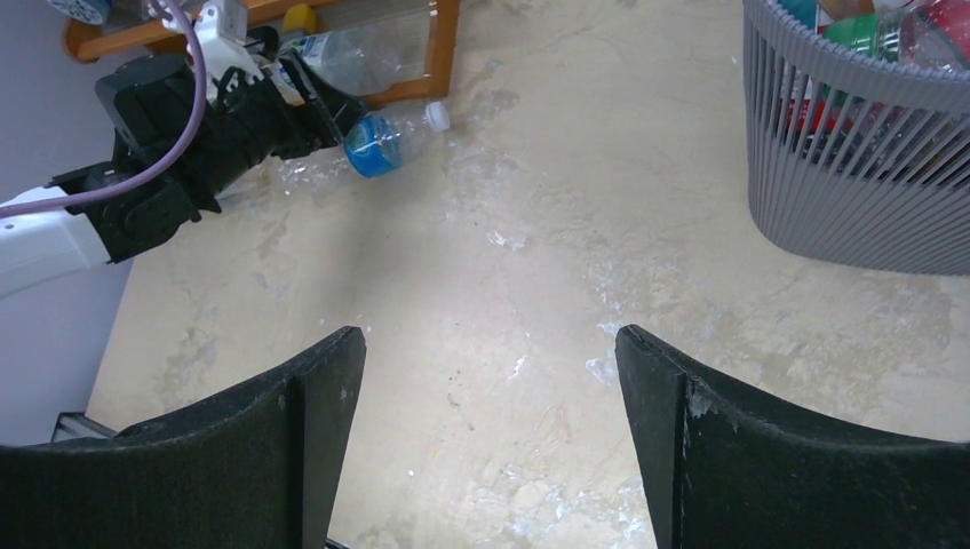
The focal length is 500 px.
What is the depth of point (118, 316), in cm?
76.2
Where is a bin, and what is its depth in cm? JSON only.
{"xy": [857, 119], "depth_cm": 18.5}
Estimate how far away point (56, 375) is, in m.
0.728
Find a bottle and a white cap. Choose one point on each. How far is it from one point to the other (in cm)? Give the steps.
Bottle: pixel (389, 137), depth ≈ 56.4 cm
White cap: pixel (436, 113), depth ≈ 54.4 cm
Gap across the image ≈ 6.0 cm
Depth gap = 56.4 - 54.4 = 2.0 cm
Straight-line distance = √(gap across the image² + depth gap²) = √(6.0² + 2.0²) = 6.3 cm
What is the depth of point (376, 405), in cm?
54.4
